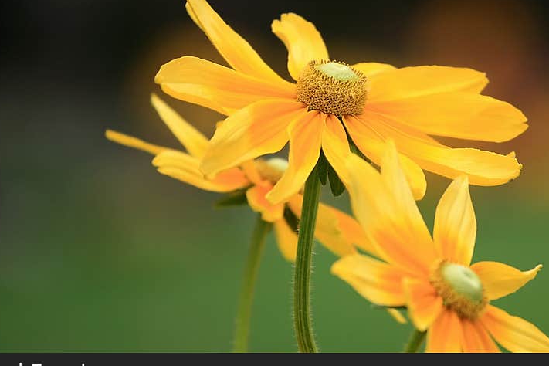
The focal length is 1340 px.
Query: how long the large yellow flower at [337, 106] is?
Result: 10.1cm
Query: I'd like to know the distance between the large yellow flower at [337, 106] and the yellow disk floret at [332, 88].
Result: 0.5cm
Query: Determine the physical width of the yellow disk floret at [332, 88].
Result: 2.0cm
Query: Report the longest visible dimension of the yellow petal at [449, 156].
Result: 4.3cm
